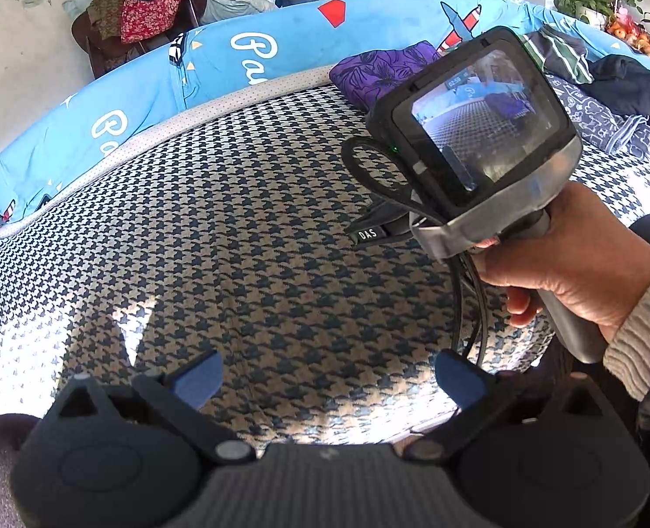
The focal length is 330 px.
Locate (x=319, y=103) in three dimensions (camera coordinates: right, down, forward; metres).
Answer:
(-0.010, -0.272, 0.508)

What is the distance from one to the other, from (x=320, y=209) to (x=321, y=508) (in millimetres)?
333

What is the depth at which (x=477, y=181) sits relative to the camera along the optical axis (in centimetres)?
12.0

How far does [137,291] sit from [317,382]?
0.765 feet

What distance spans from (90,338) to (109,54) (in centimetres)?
153.4

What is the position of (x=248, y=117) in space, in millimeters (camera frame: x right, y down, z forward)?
(-133, -256, 516)

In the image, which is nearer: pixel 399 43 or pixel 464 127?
pixel 464 127

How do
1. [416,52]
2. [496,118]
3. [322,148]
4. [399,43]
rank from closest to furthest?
[496,118] → [322,148] → [416,52] → [399,43]

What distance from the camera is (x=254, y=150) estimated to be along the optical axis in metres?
0.451

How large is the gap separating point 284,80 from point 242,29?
138 millimetres

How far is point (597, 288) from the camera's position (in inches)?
4.53

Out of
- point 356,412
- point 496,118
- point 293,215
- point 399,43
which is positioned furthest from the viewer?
point 399,43

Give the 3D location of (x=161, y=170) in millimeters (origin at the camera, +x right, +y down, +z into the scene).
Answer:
(-263, -151, 464)

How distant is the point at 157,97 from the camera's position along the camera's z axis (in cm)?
49.9

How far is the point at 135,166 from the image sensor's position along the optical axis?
0.495 m

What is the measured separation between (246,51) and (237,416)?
593 millimetres

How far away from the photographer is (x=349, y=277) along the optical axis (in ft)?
0.972

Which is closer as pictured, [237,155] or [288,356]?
[288,356]

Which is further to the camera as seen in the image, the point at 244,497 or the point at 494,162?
the point at 494,162

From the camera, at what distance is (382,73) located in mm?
452

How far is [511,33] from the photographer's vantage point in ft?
0.335

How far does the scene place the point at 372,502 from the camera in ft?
0.143

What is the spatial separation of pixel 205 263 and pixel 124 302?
11.0 centimetres
